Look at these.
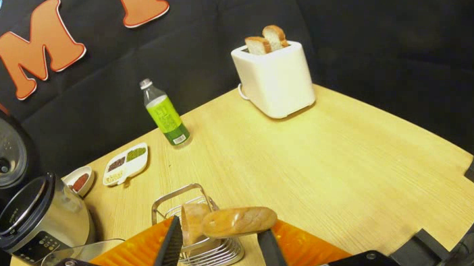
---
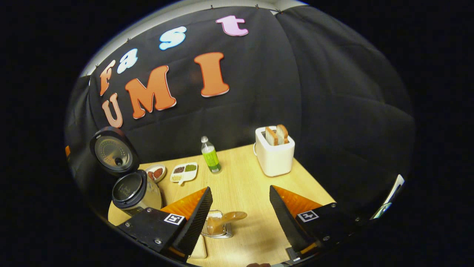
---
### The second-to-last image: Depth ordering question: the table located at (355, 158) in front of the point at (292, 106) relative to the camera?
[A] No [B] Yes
B

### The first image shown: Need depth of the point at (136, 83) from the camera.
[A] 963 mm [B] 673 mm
B

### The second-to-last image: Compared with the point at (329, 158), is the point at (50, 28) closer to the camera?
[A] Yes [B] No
B

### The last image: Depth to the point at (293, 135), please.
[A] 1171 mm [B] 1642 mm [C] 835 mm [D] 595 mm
C

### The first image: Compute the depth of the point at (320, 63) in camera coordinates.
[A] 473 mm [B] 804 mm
B

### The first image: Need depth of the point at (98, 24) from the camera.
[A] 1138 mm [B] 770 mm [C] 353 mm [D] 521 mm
D

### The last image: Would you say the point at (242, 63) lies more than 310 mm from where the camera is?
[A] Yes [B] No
A

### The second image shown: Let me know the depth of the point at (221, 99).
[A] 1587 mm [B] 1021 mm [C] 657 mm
C

